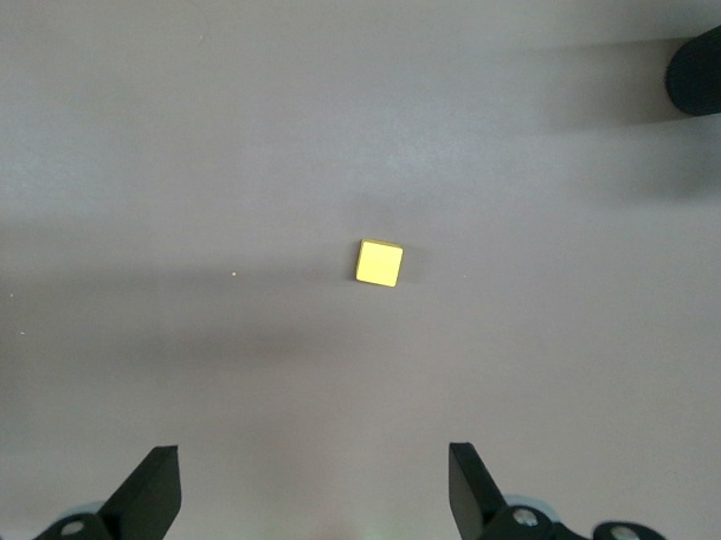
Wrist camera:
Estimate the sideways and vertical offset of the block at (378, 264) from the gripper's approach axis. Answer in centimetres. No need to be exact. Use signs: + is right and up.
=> [6, 4]
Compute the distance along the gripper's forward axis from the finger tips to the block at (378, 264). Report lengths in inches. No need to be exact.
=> 16
